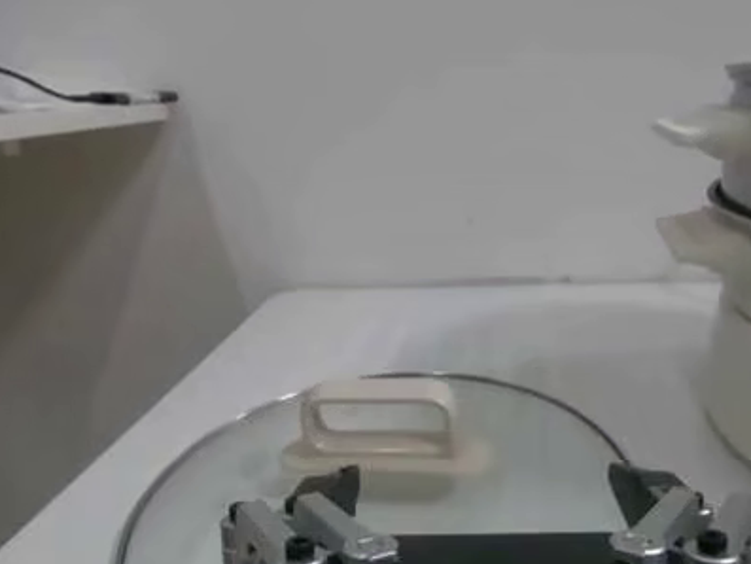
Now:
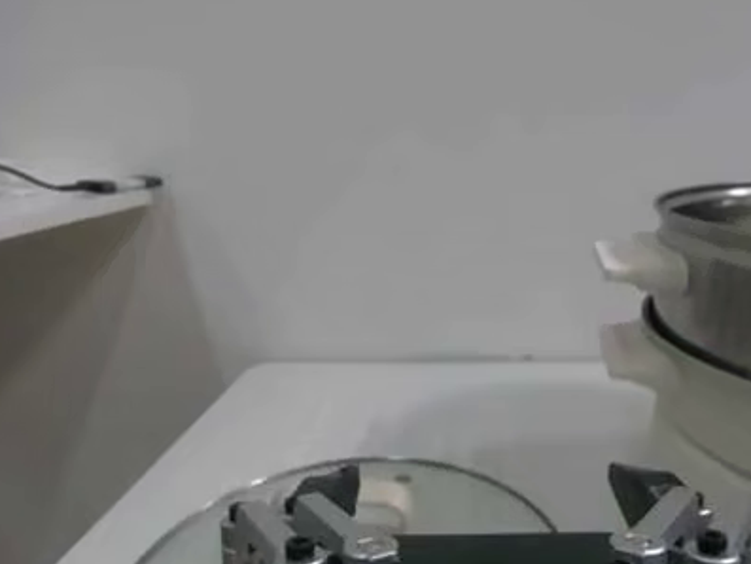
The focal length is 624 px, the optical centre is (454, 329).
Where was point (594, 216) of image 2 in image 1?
[640, 123]
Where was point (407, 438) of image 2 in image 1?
[442, 355]
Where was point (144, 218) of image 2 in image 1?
[160, 135]
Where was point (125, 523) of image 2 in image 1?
[149, 437]
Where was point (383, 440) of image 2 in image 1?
[417, 357]
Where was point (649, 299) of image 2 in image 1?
[717, 185]
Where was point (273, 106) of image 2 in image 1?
[292, 9]
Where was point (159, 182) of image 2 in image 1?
[174, 97]
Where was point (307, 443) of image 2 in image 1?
[336, 362]
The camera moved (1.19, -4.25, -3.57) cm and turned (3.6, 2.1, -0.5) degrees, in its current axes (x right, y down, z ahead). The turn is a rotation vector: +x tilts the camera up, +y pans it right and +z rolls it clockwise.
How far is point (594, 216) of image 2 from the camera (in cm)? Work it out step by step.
In image 1: (640, 123)
Lens distortion: small
Corrected for the turn = (640, 123) rotated by (-3.6, -2.1, 0.5) degrees = (614, 169)
Shift in y = 169 - 216 = -47 px
Pixels from centre = 169 - 329 = -160 px
Depth = (focal length * move down - pixels from centre * move ahead) / shift = (624 * (-4.25) - (-160) * (-3.57)) / (-47) = (-2652 - 571.2) / (-47) = -3223.2 / (-47) = 68.6 cm
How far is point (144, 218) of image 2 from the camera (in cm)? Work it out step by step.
In image 1: (160, 135)
Lens distortion: small
Corrected for the turn = (160, 135) rotated by (-3.6, -2.1, 0.5) degrees = (139, 172)
Shift in y = 172 - 218 = -46 px
Pixels from centre = 172 - 329 = -157 px
Depth = (focal length * move down - pixels from centre * move ahead) / shift = (624 * (-4.25) - (-157) * (-3.57)) / (-46) = (-2652 - 560.49) / (-46) = -3212.49 / (-46) = 69.8 cm
